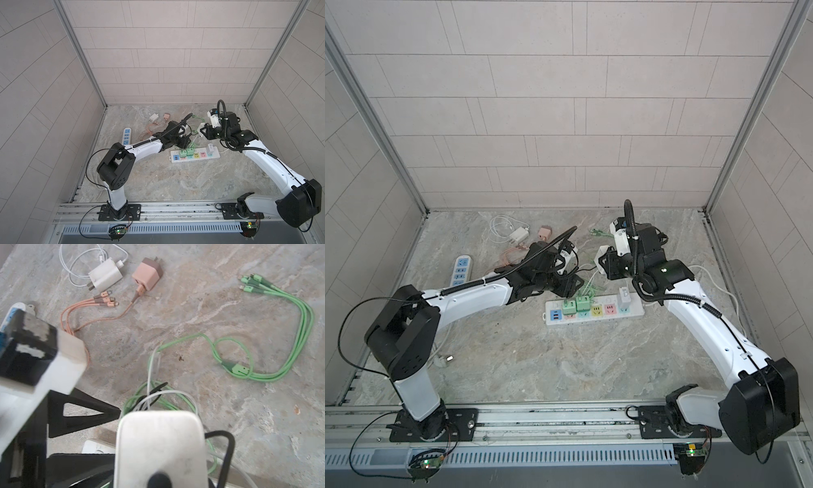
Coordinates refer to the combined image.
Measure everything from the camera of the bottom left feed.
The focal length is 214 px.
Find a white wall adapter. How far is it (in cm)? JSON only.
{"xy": [104, 276], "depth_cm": 43.7}
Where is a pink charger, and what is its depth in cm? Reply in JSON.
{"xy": [147, 276], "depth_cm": 40.4}
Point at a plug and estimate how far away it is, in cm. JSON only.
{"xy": [158, 443], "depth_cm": 7.6}
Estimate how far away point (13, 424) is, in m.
0.140
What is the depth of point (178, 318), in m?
0.383
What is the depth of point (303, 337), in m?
0.309
